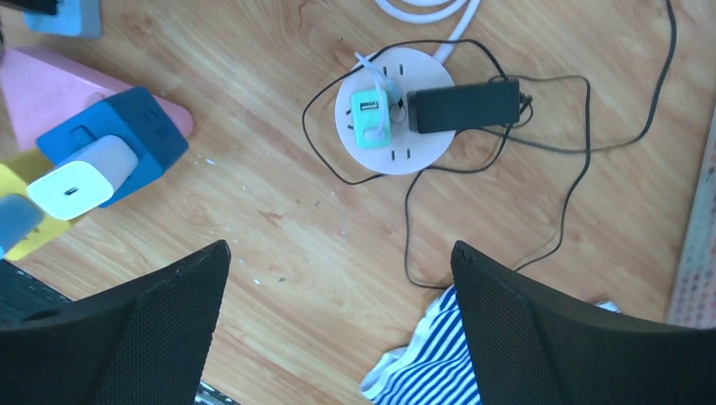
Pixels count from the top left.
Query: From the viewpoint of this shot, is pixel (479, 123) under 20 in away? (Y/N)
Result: Y.
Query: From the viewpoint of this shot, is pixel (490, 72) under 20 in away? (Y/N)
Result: Y.
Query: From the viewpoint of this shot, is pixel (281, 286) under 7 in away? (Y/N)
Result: N.
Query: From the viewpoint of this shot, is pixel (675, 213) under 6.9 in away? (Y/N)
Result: N.
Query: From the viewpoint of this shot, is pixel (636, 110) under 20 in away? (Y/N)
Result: Y.
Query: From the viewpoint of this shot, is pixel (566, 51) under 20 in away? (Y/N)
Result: Y.
